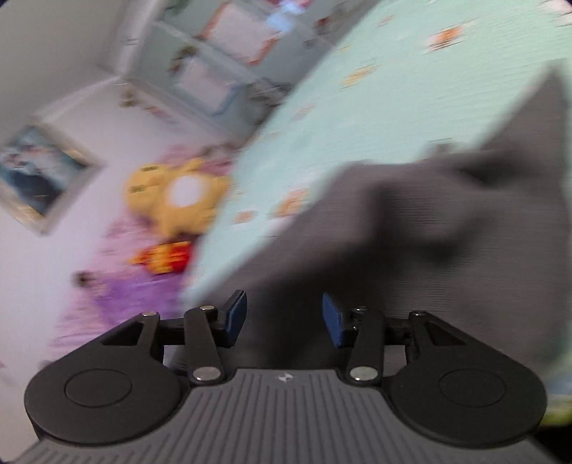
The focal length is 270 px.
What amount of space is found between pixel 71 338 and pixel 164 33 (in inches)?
101.35

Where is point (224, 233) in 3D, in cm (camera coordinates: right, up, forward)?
(-24.6, 0.1, 102.3)

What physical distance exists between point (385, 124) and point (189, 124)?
2.438 m

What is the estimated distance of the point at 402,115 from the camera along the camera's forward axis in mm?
384

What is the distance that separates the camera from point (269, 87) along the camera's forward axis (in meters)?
2.226

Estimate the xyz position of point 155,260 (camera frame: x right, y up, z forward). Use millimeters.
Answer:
(-665, -135, 1226)

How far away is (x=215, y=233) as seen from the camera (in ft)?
3.798

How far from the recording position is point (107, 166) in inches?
62.65

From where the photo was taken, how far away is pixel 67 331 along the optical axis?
0.890 m

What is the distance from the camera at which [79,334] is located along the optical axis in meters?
0.924

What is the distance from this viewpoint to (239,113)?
96.02 inches

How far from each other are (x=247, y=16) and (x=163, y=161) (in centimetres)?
146.2

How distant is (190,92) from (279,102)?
910 millimetres

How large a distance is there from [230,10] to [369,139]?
7.370 ft

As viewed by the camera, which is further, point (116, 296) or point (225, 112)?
point (225, 112)

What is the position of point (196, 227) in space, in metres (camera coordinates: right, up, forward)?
(-0.494, 0.030, 1.394)

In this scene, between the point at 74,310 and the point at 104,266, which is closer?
the point at 74,310

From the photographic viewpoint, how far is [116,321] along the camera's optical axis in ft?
3.340

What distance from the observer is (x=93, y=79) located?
72.17 inches

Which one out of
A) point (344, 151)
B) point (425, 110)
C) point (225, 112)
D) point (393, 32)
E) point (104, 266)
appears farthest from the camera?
point (225, 112)

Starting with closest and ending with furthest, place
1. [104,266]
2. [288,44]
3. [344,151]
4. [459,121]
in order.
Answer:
[459,121], [344,151], [104,266], [288,44]

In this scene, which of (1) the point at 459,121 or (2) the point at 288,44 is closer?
(1) the point at 459,121

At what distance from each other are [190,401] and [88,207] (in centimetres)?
183.9
